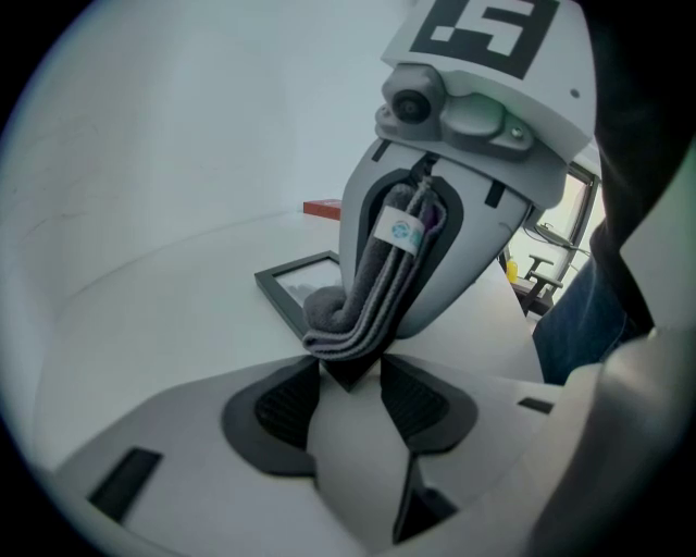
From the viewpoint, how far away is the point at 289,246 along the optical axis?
0.27 metres

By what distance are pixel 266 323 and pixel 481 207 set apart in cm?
17.7

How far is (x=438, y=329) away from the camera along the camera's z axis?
14.7 centimetres

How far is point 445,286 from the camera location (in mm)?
93

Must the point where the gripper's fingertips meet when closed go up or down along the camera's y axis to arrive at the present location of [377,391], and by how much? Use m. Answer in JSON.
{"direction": "down", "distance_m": 0.021}

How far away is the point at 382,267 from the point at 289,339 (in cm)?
8.9

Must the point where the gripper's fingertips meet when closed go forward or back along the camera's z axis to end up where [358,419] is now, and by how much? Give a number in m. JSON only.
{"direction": "back", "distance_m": 0.032}

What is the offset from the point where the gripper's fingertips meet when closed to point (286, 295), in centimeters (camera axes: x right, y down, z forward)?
(-6.7, -3.6, 3.9)

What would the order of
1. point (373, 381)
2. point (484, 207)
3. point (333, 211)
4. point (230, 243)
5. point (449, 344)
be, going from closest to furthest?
point (484, 207) → point (373, 381) → point (449, 344) → point (230, 243) → point (333, 211)

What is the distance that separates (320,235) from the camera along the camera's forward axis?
1.096 feet

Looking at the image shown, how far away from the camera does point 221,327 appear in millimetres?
117

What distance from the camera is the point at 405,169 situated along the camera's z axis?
9.7cm

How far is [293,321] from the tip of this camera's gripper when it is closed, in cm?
5.8

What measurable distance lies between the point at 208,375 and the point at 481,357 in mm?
224

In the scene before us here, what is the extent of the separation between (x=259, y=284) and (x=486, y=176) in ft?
0.69

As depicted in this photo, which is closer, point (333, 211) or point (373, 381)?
point (373, 381)

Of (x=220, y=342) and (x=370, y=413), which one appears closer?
(x=370, y=413)

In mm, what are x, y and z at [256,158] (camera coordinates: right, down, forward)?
(-236, -303, 329)

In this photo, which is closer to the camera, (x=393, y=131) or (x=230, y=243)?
(x=393, y=131)

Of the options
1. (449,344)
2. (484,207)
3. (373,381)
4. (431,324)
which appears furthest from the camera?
(431,324)

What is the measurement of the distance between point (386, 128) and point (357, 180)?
0.05 m

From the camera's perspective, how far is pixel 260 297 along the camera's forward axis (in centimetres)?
15.5

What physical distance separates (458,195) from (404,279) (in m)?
0.06

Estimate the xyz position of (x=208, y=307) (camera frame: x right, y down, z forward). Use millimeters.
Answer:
(-140, 30, 133)

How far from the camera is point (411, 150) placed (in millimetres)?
95

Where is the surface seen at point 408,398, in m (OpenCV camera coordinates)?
(0.024, 0.049, 0.055)

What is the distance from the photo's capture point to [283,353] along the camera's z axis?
0.361ft
